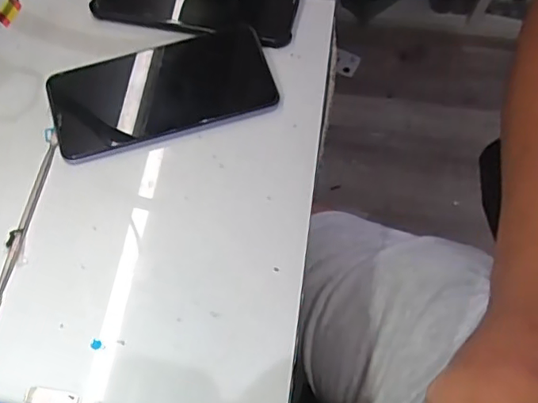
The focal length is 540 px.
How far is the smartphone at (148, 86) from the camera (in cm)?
40.5
